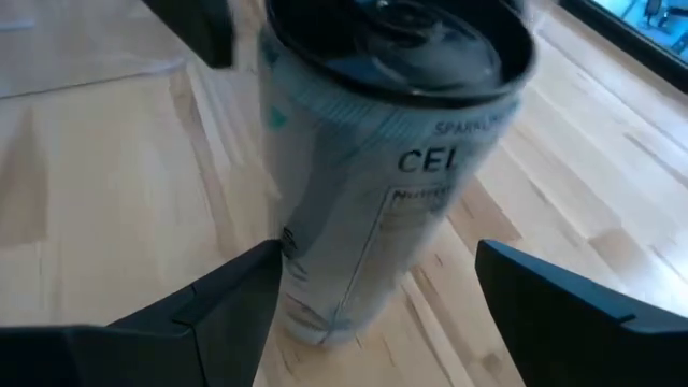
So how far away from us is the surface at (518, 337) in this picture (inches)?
About 3.3 inches.
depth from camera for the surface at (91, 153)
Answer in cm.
About 22.5 centimeters.
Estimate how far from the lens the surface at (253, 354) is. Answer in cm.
About 8.4 centimeters.
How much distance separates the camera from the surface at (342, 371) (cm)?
About 17.2 centimeters.
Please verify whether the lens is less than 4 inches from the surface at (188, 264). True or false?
False.
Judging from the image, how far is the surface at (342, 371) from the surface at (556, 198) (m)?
About 0.205 meters.
